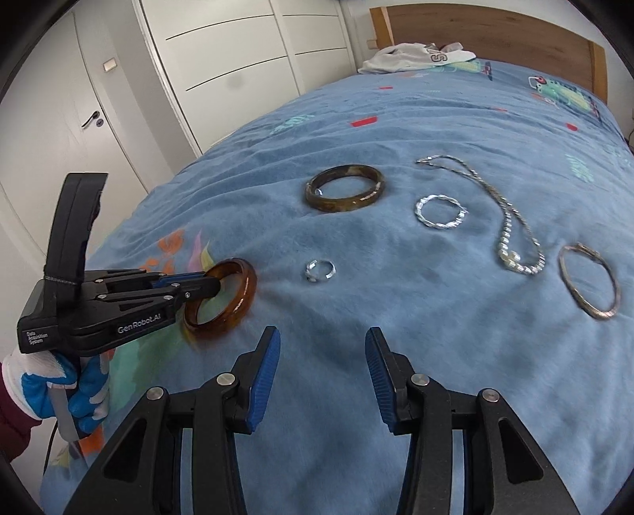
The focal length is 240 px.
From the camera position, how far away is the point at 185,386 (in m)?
0.138

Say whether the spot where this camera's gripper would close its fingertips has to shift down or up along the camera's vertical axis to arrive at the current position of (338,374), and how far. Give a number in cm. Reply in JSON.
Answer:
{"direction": "down", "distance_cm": 1.8}

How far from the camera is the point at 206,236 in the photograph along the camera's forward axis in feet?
0.762

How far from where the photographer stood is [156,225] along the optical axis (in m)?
0.322

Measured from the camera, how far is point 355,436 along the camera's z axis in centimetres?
9.8

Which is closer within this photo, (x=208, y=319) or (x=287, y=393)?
(x=287, y=393)

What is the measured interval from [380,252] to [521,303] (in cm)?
9.9

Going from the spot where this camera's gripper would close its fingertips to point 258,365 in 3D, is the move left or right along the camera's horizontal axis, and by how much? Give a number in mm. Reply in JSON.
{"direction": "left", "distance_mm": 25}

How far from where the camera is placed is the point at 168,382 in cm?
14.2

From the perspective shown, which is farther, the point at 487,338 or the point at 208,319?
the point at 208,319

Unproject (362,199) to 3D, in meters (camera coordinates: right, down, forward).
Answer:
(0.033, -0.058, 0.194)

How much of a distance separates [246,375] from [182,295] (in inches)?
4.16

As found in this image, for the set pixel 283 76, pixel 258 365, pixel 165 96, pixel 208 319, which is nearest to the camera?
pixel 258 365

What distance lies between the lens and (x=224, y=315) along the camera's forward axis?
0.158 m

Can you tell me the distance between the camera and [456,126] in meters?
0.269

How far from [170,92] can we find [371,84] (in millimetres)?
791

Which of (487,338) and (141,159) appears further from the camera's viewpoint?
(141,159)

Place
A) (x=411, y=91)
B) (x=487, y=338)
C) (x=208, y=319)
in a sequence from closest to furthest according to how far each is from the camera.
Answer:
(x=487, y=338)
(x=208, y=319)
(x=411, y=91)

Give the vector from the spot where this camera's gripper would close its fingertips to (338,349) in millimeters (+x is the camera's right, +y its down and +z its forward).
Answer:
(7, 6, -1)

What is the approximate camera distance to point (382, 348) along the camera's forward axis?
0.097 meters

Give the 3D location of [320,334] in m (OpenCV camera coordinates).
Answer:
(-0.001, 0.037, 0.136)

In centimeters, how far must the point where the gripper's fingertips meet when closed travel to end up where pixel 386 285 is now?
4.8

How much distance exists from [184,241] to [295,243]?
0.148 m

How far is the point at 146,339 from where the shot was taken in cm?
17.4

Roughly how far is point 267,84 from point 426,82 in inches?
32.60

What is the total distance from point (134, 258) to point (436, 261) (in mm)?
364

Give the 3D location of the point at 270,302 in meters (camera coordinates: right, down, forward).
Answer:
(-0.035, 0.022, 0.161)
